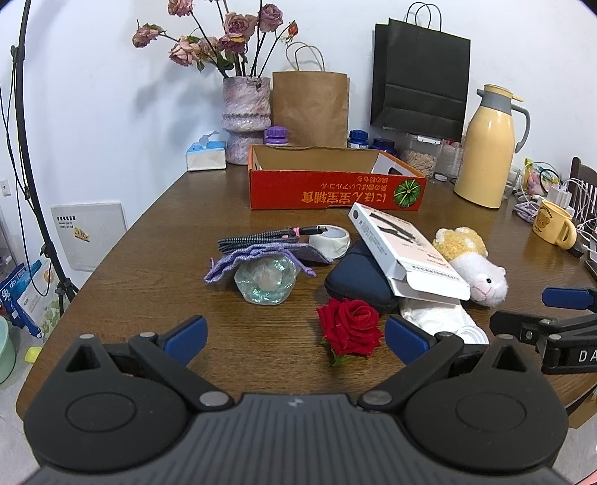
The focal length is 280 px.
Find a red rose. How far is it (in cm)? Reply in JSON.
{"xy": [351, 328], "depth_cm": 21.3}
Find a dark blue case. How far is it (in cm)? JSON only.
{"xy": [354, 283], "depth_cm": 24.5}
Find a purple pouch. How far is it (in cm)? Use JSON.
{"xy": [249, 252], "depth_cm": 23.6}
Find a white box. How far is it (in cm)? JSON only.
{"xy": [402, 250], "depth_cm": 25.9}
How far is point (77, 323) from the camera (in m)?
0.221
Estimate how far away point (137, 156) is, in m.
0.783
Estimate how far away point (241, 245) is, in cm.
25.8
